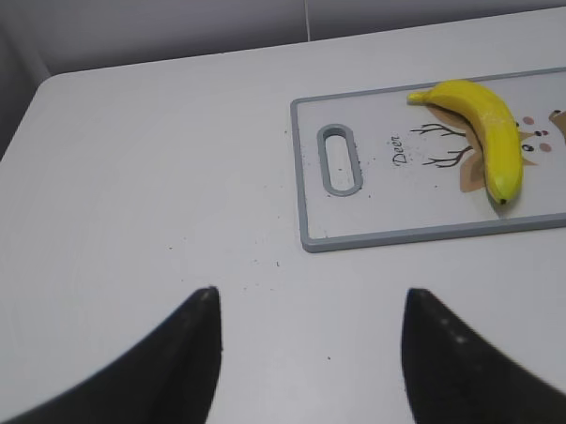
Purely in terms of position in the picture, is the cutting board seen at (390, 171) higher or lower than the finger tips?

higher

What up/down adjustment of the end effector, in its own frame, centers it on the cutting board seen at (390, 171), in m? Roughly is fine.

down: 0.07

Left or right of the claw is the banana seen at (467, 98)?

right

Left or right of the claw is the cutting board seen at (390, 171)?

right

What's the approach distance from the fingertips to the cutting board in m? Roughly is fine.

0.35

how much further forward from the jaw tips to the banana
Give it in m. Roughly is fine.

0.40

